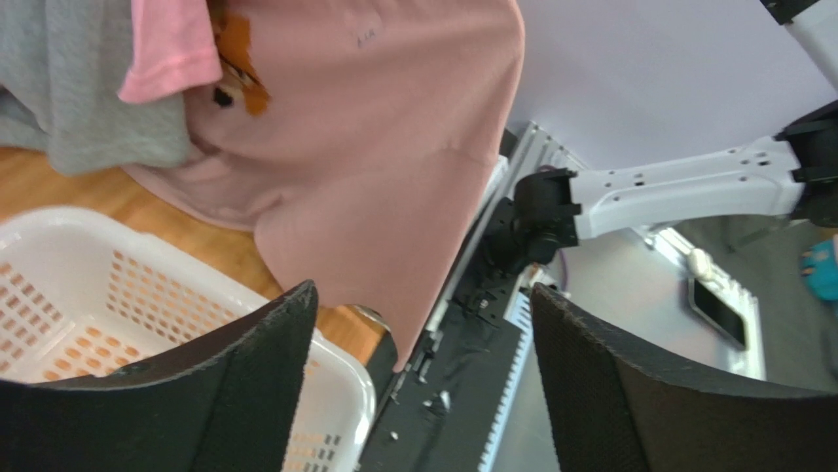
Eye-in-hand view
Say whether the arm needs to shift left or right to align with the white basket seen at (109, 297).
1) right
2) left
2
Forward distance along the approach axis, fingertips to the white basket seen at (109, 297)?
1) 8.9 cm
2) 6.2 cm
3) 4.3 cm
1
